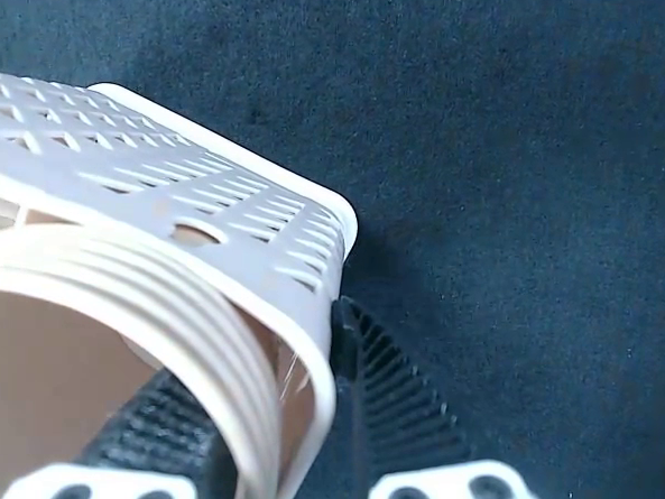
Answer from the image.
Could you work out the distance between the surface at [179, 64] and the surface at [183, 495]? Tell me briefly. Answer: Straight line: 172 mm.
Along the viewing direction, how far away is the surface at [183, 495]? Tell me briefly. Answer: Depth: 72 mm.
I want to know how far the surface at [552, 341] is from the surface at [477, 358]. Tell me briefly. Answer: The distance is about 32 mm.
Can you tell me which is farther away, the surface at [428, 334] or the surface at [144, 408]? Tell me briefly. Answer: The surface at [428, 334], it's more distant.
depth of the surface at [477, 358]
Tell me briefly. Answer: It's about 229 mm away.
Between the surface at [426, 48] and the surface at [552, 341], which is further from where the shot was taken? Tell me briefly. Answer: The surface at [552, 341] sits farther back.
